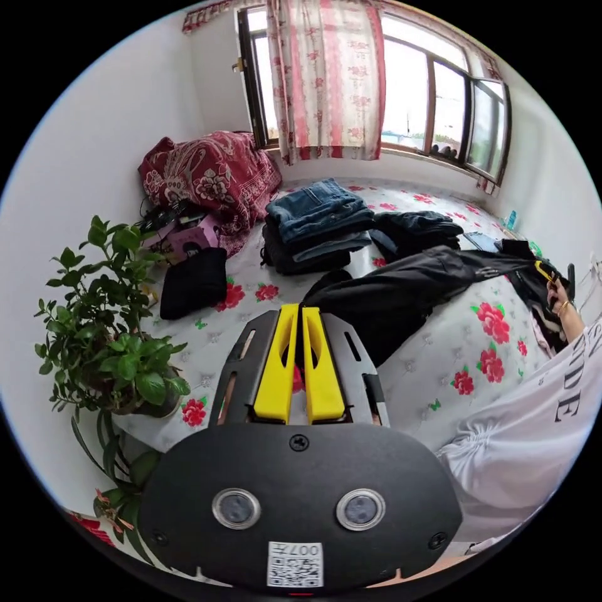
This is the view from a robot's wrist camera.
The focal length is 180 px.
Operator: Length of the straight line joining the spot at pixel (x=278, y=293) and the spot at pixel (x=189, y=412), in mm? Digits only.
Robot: 518
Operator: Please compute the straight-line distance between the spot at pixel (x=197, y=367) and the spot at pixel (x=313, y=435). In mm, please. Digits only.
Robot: 598
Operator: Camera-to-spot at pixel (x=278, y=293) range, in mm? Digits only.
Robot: 672
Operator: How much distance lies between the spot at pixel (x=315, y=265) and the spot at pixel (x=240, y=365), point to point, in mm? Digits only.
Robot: 653
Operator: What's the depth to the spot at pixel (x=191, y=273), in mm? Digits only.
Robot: 662
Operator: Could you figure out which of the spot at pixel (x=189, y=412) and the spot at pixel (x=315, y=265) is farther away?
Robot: spot at pixel (x=315, y=265)
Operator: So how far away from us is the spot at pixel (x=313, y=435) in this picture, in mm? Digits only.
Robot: 48
